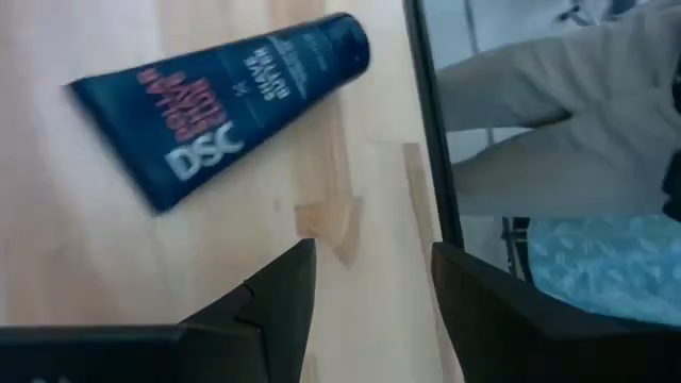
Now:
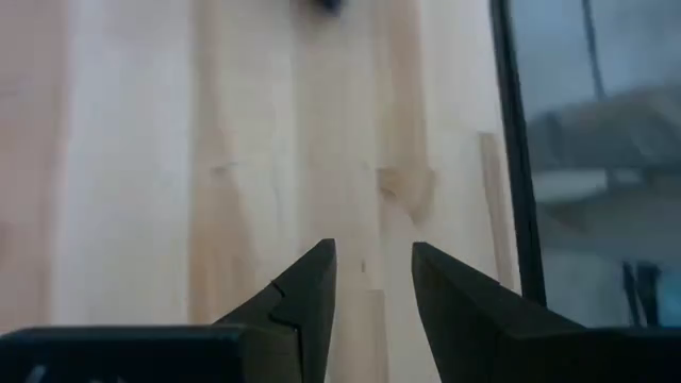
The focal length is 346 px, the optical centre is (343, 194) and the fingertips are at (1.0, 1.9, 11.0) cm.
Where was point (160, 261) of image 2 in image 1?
out of view
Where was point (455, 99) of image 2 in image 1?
[375, 107]
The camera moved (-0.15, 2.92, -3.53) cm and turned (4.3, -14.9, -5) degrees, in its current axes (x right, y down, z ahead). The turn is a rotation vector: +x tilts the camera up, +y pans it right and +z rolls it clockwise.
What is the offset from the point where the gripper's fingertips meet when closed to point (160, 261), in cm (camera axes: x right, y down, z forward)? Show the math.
Same point in image 1: out of view, so can't triangulate
Depth by eye ≈ 13.4 cm
Right of the camera = (x - centre x) × depth / focal length = (160 - 343) × 13.4 / 346 = -7.1 cm
Down from the camera = (y - centre y) × depth / focal length = (261 - 194) × 13.4 / 346 = 2.6 cm
Offset = (right, down, depth) - fingertips = (-7.1, 2.6, 13.4) - (1.0, 1.9, 11.0) = (-8.1, 0.7, 2.4) cm
Between the fingers? no
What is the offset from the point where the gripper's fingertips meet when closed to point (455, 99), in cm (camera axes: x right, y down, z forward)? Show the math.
Same point in image 1: (375, 107)
Lens distortion: small
Corrected for the turn = (375, 107) rotated by (-4.3, 14.9, 5) degrees = (476, 137)
Disparity in y = 137 - 99 = 38 px
Pixels from centre = 137 - 194 = -57 px
Depth = (focal length × move down - pixels from centre × move ahead) / disparity = (346 × 2.92 - (-57) × (-3.53)) / 38 = (1010.32 - 201.21) / 38 = 809.11 / 38 = 21.3 cm
Right of the camera = (x - centre x) × depth / focal length = (455 - 343) × 21.3 / 346 = 6.9 cm
Down from the camera = (y - centre y) × depth / focal length = (99 - 194) × 21.3 / 346 = -5.8 cm
Offset = (right, down, depth) - fingertips = (6.9, -5.8, 21.3) - (1.0, 1.9, 11.0) = (5.9, -7.7, 10.3) cm
Between the fingers? no
